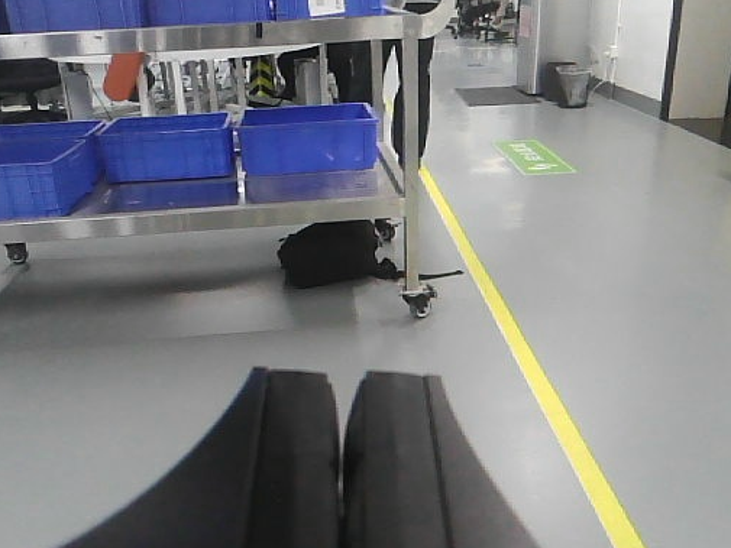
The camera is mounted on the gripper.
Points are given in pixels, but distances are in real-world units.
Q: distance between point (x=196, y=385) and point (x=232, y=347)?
0.21 meters
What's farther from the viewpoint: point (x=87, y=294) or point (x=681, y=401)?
Point (x=87, y=294)
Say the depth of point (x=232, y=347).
2.05 meters
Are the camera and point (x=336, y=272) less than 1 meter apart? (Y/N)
N
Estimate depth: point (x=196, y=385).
1.87 meters
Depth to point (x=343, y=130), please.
2.18 meters
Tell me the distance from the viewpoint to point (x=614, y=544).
1.35 meters
